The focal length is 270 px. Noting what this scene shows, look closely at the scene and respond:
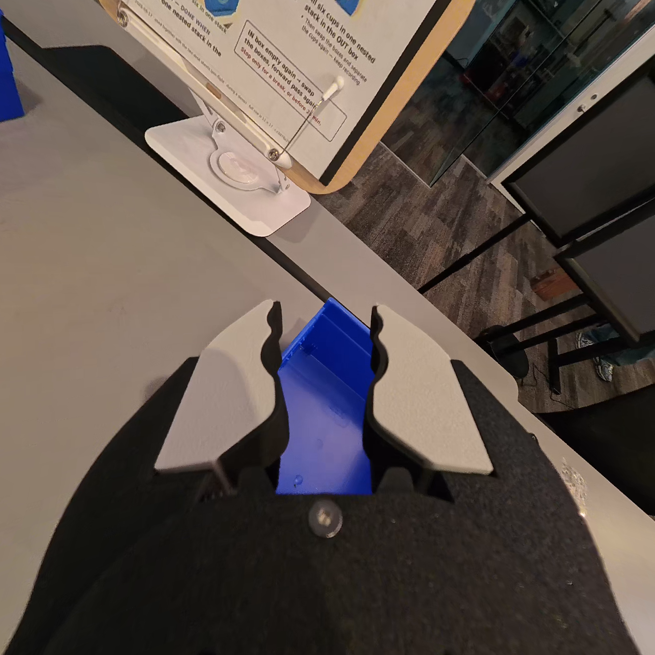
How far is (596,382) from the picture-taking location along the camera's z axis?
7.681ft

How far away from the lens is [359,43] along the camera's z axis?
0.247 m

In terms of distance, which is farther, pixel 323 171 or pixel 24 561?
pixel 323 171

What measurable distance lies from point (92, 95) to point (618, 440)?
1.331 meters

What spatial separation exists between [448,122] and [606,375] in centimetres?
337.2

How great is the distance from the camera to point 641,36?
2.158 metres

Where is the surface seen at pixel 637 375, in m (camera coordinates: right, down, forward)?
(3.209, 0.497, 2.849)

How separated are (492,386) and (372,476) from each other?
33.5 centimetres

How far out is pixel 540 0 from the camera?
12.333ft

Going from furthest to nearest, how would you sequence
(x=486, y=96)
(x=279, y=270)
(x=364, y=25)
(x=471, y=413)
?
1. (x=486, y=96)
2. (x=279, y=270)
3. (x=364, y=25)
4. (x=471, y=413)

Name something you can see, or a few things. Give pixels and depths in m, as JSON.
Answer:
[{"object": "grey table", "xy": [106, 283], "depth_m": 0.298}, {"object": "white stand", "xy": [227, 177], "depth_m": 0.427}, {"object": "blue bin", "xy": [7, 88], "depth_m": 0.297}]

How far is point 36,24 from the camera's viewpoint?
15.38 inches

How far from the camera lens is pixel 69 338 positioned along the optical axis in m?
0.264

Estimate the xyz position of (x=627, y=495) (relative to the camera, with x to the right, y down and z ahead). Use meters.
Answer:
(0.890, 0.498, 0.815)

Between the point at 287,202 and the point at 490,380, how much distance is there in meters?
0.505

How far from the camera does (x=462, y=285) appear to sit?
6.642ft

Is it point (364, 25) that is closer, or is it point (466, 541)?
point (466, 541)

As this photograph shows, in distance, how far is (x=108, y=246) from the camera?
1.028ft
